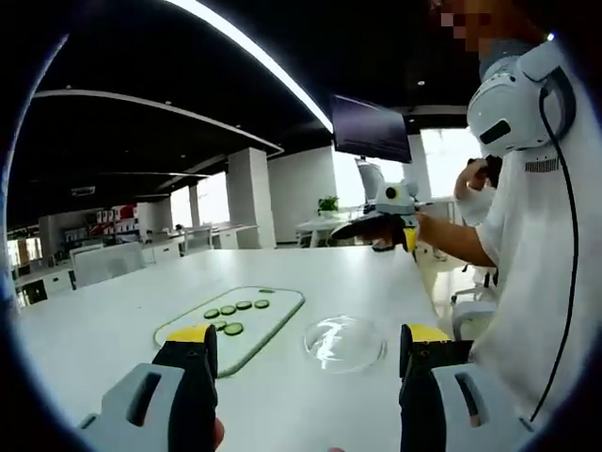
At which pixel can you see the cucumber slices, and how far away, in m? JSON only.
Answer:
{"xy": [229, 310], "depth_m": 0.340}

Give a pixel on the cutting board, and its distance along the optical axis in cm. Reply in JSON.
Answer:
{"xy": [273, 315], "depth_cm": 32.4}

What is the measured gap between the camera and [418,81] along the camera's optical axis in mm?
2045

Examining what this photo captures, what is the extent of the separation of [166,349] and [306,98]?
9.915 feet

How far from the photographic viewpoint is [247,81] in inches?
83.82

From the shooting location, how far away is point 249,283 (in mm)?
515

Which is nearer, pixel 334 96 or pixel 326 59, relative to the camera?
pixel 334 96

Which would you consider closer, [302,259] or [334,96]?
[302,259]

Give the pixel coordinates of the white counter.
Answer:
(113,320)

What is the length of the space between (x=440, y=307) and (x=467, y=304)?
133.9 centimetres

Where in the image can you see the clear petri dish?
(344, 341)

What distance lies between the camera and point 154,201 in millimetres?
5096

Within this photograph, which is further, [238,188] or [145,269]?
[238,188]

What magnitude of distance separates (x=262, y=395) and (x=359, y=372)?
10.8 centimetres

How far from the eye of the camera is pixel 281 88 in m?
2.492

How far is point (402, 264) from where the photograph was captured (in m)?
0.521

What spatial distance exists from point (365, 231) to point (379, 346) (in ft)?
0.700

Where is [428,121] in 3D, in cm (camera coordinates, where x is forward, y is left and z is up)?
(363.9, -294.3, 262.9)

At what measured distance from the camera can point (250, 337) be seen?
0.257 m

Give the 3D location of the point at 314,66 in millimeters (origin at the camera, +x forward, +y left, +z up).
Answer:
(1985, -100, 2160)

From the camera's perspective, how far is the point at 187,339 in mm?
75
